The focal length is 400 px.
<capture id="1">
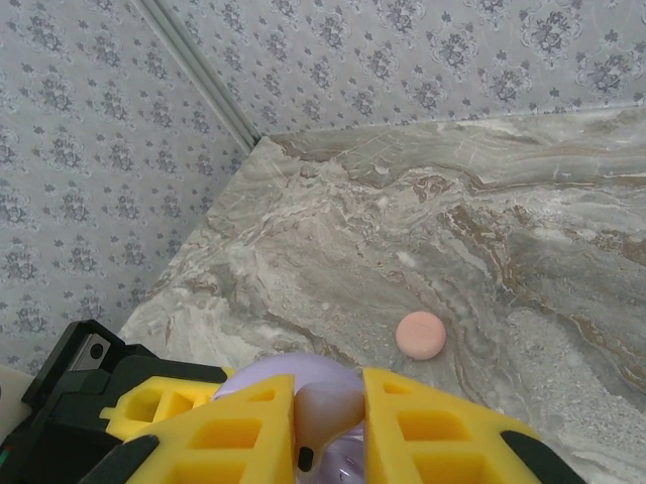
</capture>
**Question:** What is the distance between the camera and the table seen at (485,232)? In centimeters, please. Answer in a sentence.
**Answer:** The table seen at (485,232) is at a depth of 45.1 centimetres.

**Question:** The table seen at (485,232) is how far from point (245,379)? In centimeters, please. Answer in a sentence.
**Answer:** Point (245,379) and the table seen at (485,232) are 40.5 centimetres apart.

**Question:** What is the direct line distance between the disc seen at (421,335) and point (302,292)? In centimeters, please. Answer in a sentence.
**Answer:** Measured point to point, the disc seen at (421,335) and point (302,292) are 18.2 centimetres apart.

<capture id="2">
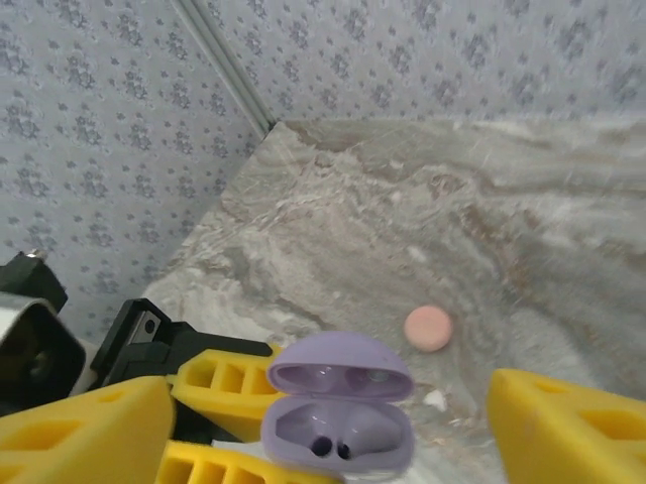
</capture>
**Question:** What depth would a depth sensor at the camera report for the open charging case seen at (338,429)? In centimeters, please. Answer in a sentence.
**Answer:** Relative to the camera, the open charging case seen at (338,429) sits at a depth of 12.2 centimetres.

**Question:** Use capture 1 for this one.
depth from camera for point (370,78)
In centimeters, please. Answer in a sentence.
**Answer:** In camera coordinates, point (370,78) has a depth of 63.0 centimetres.

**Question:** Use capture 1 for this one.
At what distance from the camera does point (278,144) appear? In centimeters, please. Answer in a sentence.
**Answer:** Measured from the camera, point (278,144) is 80.0 centimetres away.

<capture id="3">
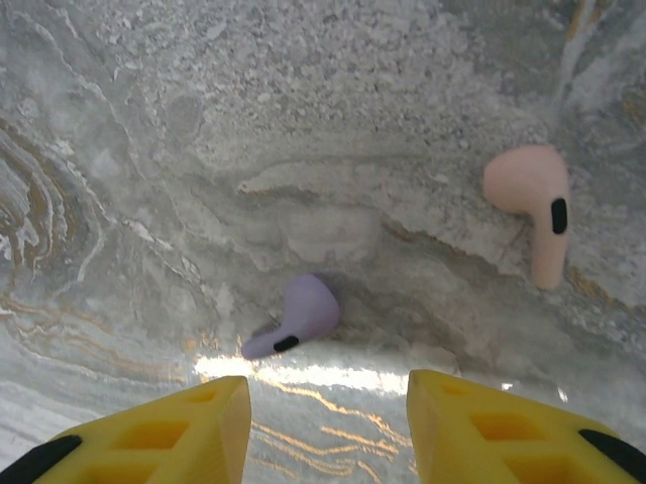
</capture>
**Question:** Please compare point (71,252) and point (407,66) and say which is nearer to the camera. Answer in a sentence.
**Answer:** Of point (71,252) and point (407,66), the lower depth value goes to point (407,66).

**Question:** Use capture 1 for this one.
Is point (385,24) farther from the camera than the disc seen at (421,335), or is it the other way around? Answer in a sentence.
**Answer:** Comparing how far point (385,24) and the disc seen at (421,335) are from the camera, the farther is point (385,24).

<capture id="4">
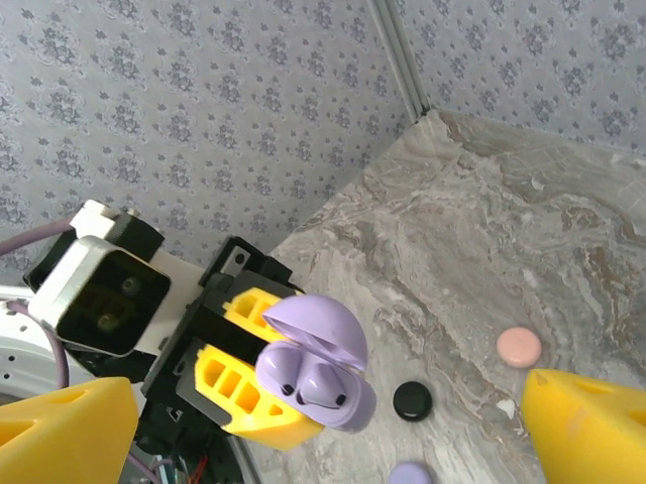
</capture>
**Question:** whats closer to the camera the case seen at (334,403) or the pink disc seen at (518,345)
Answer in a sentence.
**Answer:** Of the case seen at (334,403) and the pink disc seen at (518,345), nearest the camera position is the case.

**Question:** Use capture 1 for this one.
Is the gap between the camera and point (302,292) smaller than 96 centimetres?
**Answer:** yes

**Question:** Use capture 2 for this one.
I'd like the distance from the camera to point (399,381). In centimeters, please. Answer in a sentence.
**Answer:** The distance between the lens and point (399,381) is 12.4 centimetres.

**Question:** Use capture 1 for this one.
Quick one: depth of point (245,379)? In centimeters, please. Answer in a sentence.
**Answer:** The camera sees point (245,379) at a depth of 10.5 centimetres.

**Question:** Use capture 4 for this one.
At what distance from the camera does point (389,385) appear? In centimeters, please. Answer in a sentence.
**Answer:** The distance from the camera to point (389,385) comes out to 53.0 centimetres.

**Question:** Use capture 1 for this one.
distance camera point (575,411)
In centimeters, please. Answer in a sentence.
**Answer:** Point (575,411) appears at a camera distance of 30.9 centimetres.

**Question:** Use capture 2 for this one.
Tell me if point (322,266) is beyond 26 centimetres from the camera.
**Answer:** yes

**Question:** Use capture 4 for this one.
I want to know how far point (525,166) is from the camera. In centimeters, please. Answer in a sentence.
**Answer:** The photo places point (525,166) at a depth of 66.6 centimetres.

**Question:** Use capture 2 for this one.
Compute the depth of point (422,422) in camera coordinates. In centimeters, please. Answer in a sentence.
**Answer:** The estimated depth of point (422,422) from the camera is 37.5 centimetres.

